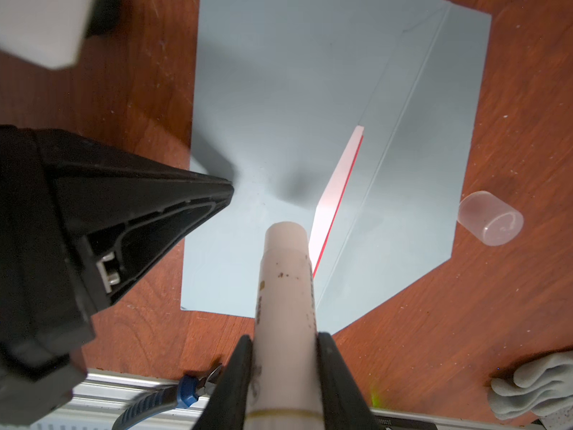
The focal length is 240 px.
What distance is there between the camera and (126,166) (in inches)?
3.74

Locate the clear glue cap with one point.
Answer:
[490,218]

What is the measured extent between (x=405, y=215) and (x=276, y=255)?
4.22 inches

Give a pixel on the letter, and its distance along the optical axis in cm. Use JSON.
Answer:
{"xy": [338, 190], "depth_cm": 15.4}

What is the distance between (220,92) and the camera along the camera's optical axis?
12.2 cm

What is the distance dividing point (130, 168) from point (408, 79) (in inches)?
5.43

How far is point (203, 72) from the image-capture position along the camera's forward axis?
0.383 feet

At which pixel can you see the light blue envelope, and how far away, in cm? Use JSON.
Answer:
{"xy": [290, 93], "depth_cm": 12.4}

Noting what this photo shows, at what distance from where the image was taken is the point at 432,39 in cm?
11.7

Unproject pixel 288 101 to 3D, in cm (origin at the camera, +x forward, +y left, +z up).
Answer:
(12.6, -0.1, 5.6)

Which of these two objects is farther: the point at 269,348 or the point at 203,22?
the point at 203,22

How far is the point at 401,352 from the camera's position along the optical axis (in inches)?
10.03

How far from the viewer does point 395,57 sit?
0.392 ft

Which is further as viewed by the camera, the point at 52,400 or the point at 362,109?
the point at 362,109

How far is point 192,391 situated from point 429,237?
9.89 inches

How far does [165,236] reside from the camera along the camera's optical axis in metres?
0.125

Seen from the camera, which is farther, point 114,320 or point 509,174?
point 114,320

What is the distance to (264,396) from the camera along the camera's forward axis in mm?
65

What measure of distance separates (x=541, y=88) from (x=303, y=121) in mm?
132

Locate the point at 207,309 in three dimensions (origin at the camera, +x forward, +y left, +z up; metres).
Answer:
(0.201, 0.066, -0.073)

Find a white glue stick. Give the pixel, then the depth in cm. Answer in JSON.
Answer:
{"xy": [286, 283], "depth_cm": 9.6}
